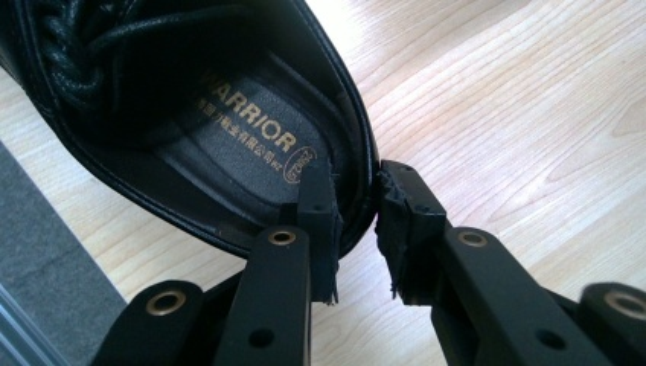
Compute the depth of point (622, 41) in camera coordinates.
Around 223 millimetres.
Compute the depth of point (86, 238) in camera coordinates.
Around 181 millimetres.
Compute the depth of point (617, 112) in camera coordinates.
Around 228 millimetres.
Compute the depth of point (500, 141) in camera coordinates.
Around 214 millimetres.
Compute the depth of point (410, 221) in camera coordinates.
Around 79 millimetres.
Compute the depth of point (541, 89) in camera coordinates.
Around 216 millimetres.
